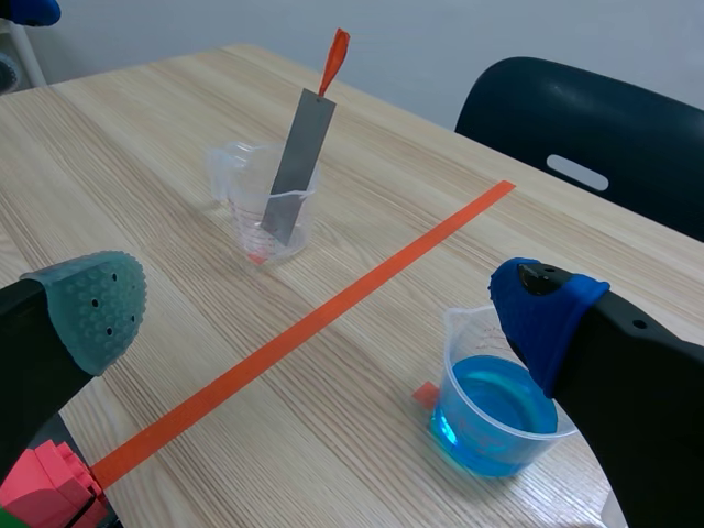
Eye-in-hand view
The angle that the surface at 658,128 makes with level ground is 59°.
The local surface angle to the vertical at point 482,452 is 1°.
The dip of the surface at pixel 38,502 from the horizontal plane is 69°.
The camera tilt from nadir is 46°.
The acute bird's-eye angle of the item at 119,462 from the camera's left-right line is 45°.
